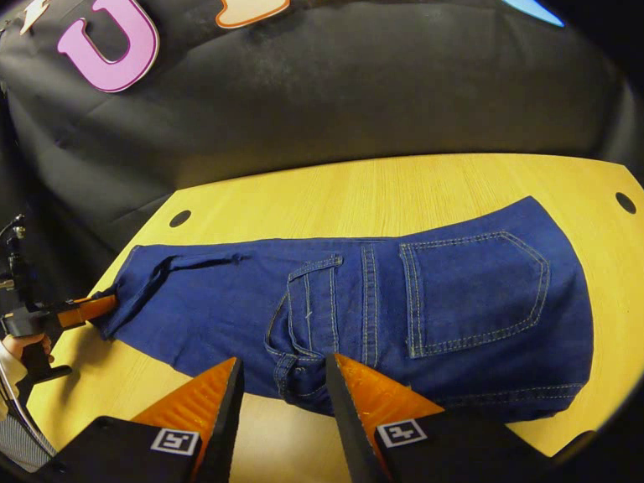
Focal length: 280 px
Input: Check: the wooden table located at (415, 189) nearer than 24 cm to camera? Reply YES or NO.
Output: NO
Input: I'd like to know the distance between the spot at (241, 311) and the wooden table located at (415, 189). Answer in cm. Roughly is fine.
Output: 30 cm
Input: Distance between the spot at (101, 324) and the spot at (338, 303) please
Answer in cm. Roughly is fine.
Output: 39 cm
